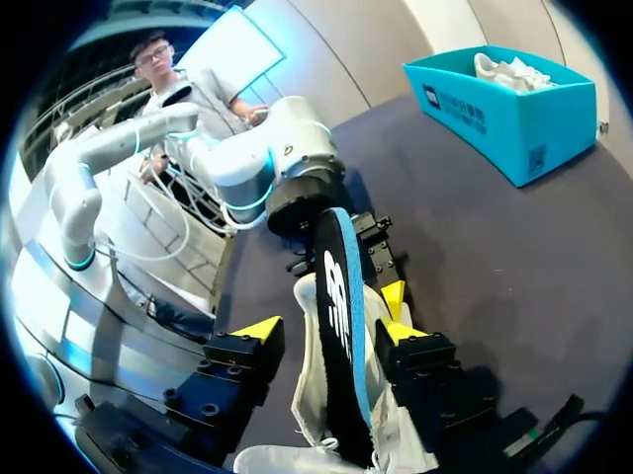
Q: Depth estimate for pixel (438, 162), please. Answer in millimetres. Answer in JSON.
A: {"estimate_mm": 311}
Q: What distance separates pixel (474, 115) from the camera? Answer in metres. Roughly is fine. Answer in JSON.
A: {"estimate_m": 0.21}
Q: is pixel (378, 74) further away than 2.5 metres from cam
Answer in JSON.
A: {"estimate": false}
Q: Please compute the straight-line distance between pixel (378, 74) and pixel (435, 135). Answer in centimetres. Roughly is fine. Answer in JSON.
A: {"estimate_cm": 142}
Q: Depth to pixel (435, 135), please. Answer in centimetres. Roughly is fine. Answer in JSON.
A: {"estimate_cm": 35}
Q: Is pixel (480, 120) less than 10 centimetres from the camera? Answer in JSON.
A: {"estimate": false}
